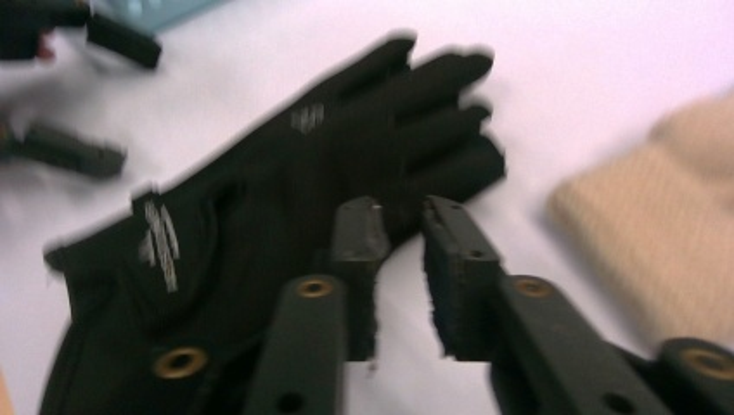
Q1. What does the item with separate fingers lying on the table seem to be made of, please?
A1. Fabric

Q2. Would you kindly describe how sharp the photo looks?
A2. The photo is rather soft and blurry overall.

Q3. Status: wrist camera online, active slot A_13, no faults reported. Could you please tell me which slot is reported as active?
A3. The active slot is A_13.

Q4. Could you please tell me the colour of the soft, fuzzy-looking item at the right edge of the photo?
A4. Beige

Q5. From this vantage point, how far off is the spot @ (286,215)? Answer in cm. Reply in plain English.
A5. Around 17.6 cm.

